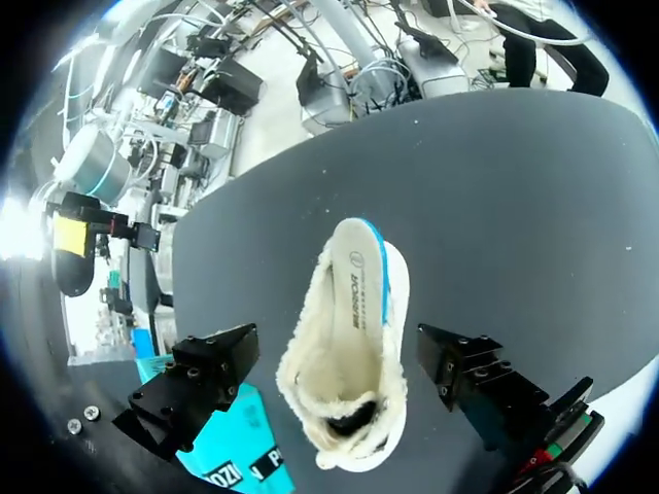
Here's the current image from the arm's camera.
If I'm looking through this camera, how far away is the spot at column 296, row 91 (inches)?
Answer: 54.3 inches
If I'm looking through this camera, how far away is the spot at column 518, row 198 (inches)?
Answer: 5.8 inches
If I'm looking through this camera, how far away is the spot at column 163, row 212 (inches)?
Answer: 36.9 inches
If I'm looking through this camera, how far away is the spot at column 488, row 195 (inches)?
Answer: 6.4 inches
If I'm looking through this camera, how far away is the spot at column 301, row 156 (inches)?
Answer: 10.9 inches
